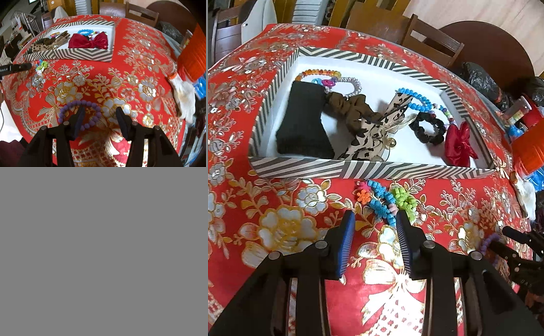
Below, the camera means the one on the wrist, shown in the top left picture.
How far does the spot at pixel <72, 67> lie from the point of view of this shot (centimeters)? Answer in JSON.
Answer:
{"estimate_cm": 17.5}
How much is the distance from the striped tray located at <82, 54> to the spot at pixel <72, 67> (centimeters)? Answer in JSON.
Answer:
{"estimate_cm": 3.8}
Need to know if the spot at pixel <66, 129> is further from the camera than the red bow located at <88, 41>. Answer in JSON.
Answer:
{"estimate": false}
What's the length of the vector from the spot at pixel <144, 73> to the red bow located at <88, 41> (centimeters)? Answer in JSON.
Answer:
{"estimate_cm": 16.3}
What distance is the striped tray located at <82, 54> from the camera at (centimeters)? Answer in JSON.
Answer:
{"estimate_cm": 16.4}
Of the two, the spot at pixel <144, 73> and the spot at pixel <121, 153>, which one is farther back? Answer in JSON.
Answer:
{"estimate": "spot at pixel <144, 73>"}
